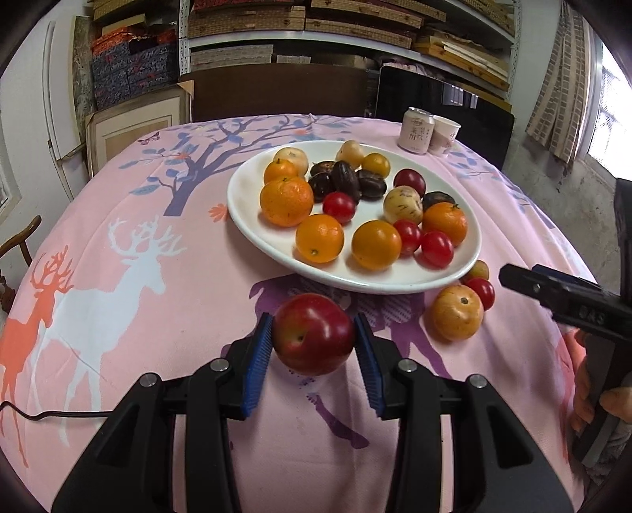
### If the red apple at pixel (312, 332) is ranked as more distant from the camera than the larger orange-tan fruit at pixel (286, 200), is that ranking wrong or correct?
1: wrong 2: correct
1

### Would the red apple need a longer hook than the cherry tomato at pixel (339, 205) to pull it in to the camera?
1: yes 2: no
2

### Does nudging the cherry tomato at pixel (339, 205) on its right side, as the camera sees it, move it farther or closer, relative to the paper cup?
1: closer 2: farther
2

### To drop the paper cup out of the shot soonest, which way should the camera pan, right or left?
1: left 2: right
1

